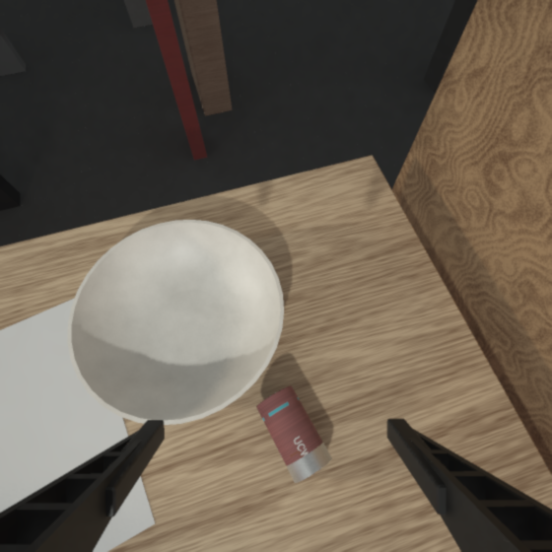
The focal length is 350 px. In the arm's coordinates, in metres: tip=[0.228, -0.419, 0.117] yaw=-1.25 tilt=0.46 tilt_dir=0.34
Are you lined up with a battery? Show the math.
Battery: pixel (294, 434)
Going straight down, the gripper lands at: (277, 433)
Gap right in the image: about 0.013 m
Gap up in the image: about 0.000 m
Image right, in the arm's axes = (cos(yaw), sin(yaw)) = (cos(-1.25), sin(-1.25)) = (0.315, -0.949)
Image up, in the arm's axes = (-sin(yaw), cos(yaw)) = (0.949, 0.315)
Move = gap right * image right + gap up * image up = 0.013 * (0.315, -0.949) + 0.000 * (0.949, 0.315) = (0.004, -0.012) m
Target = tip + move = (0.228, -0.419) + (0.004, -0.012) = (0.232, -0.431) m
Length of the move = sqrt(0.004^2 + (-0.012)^2) = 0.013 m
Lined up (within 0.02 m)? 0.013 < 0.02, so yes
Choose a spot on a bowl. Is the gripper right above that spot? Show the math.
Bowl: pixel (175, 321)
Going straight down, the gripper lands at: (277, 433)
Gap right in the image: about -0.093 m
Gap up in the image: about 0.096 m
Image right, in the arm's axes = (cos(yaw), sin(yaw)) = (cos(-1.25), sin(-1.25)) = (0.315, -0.949)
Image up, in the arm's axes = (-sin(yaw), cos(yaw)) = (0.949, 0.315)
Move = gap right * image right + gap up * image up = -0.093 * (0.315, -0.949) + 0.096 * (0.949, 0.315) = (0.062, 0.118) m
Target = tip + move = (0.228, -0.419) + (0.062, 0.118) = (0.290, -0.301) m
Length of the move = sqrt(0.062^2 + 0.118^2) = 0.133 m
Lined up (within 0.02 m)? 0.133 >= 0.02, so no
